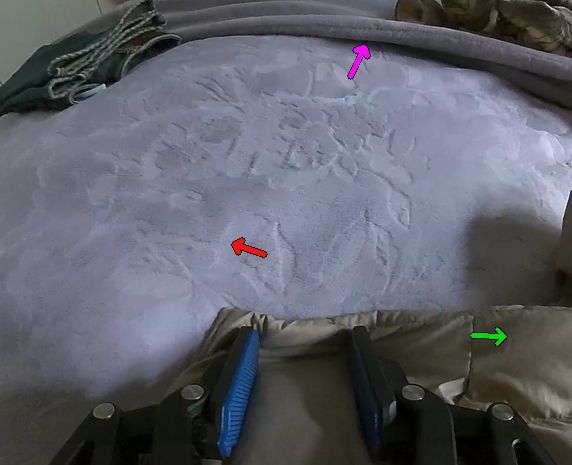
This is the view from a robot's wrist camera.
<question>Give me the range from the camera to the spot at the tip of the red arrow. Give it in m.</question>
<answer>About 0.13 m.</answer>
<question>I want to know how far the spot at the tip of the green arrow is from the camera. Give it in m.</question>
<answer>About 0.09 m.</answer>
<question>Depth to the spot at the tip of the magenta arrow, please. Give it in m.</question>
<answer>About 0.26 m.</answer>
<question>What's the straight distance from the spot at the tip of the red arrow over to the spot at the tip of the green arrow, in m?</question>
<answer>About 0.11 m.</answer>
